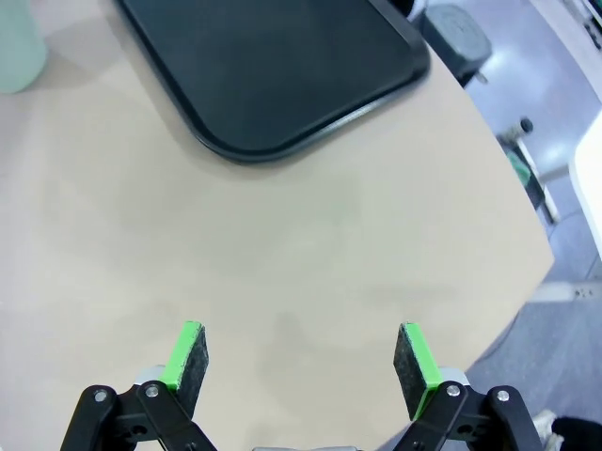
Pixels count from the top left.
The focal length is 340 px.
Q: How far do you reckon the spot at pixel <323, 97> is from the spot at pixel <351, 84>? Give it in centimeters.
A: 3.4 centimeters.
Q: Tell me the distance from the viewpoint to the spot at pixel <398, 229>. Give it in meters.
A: 0.286 meters.
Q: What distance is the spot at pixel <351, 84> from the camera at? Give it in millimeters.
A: 296 millimeters.
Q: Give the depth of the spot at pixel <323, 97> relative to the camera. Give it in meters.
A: 0.287 meters.
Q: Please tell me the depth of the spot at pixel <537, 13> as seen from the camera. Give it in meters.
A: 1.887 meters.
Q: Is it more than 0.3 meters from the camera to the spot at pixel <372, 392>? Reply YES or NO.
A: NO.
